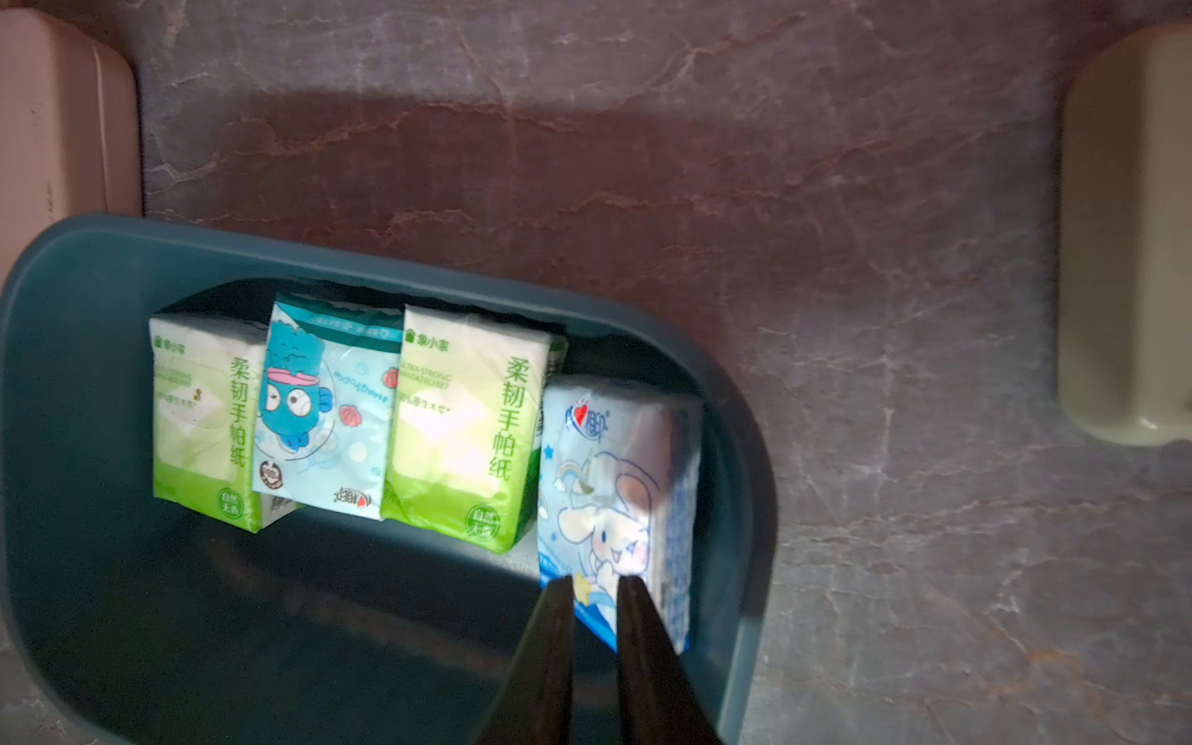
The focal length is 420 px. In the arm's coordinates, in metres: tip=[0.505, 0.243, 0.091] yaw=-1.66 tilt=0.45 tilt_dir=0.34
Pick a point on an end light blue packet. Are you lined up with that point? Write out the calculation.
End light blue packet: at (619, 477)
Going straight down, the gripper lands at: (610, 540)
Gap right in the picture ≈ 0.002 m
Gap up in the picture ≈ 0.017 m
Picture right, in the arm's axes = (cos(yaw), sin(yaw)) = (cos(-1.66), sin(-1.66)) = (-0.089, -0.996)
Picture up, in the arm's axes = (-sin(yaw), cos(yaw)) = (0.996, -0.089)
Move = gap right * picture right + gap up * picture up = 0.002 * (-0.089, -0.996) + 0.017 * (0.996, -0.089) = (0.017, -0.004) m
Target = tip + move = (0.505, 0.243) + (0.017, -0.004) = (0.522, 0.239) m
Distance to move = sqrt(0.017^2 + (-0.004)^2) = 0.017 m
Lined up (within 0.02 m)? 0.017 < 0.02, so yes
